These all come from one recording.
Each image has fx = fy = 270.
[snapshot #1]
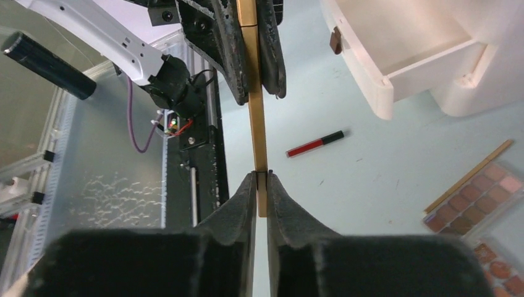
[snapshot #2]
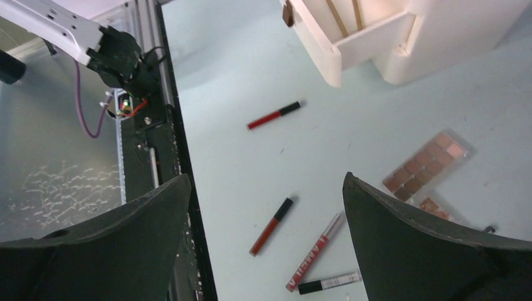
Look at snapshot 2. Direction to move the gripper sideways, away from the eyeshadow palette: left.
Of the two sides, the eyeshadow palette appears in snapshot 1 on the right.
